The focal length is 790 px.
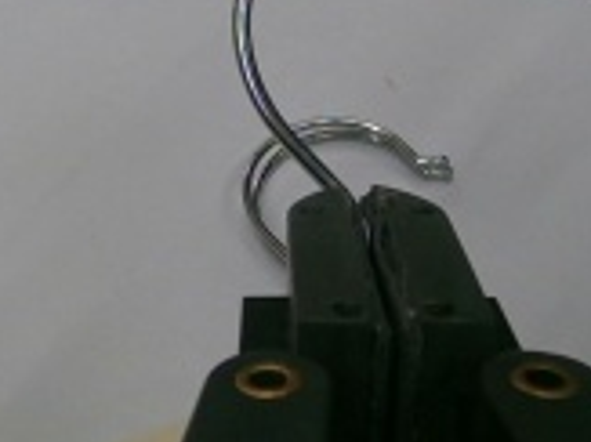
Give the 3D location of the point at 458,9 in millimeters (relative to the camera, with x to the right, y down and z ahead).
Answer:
(51, -67, 247)

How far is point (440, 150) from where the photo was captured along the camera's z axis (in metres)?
0.215

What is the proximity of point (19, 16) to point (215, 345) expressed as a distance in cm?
13.7

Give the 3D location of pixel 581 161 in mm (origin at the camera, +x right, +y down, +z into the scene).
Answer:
(76, -16, 210)

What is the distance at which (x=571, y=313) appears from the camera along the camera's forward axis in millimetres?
185

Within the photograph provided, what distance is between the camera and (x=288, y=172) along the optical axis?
212 mm

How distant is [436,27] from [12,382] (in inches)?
6.23

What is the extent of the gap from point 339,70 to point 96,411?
0.119 metres

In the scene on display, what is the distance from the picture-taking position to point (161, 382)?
0.178 meters

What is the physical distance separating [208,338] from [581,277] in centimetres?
9.0

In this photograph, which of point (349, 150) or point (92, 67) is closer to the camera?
point (349, 150)

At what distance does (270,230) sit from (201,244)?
0.018 meters

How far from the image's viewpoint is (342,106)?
225 mm

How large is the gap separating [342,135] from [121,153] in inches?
2.42

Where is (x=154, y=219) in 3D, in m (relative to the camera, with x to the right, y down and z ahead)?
(-0.037, -0.001, 0.204)

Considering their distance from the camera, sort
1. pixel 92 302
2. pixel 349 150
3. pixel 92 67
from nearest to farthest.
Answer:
1. pixel 92 302
2. pixel 349 150
3. pixel 92 67

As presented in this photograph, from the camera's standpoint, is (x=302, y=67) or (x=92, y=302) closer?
(x=92, y=302)

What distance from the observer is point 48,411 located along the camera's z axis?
175mm

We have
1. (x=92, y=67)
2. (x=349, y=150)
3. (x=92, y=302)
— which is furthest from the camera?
(x=92, y=67)

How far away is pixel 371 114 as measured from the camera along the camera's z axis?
223 mm

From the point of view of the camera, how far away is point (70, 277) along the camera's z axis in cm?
19.5

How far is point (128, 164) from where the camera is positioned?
0.215 m
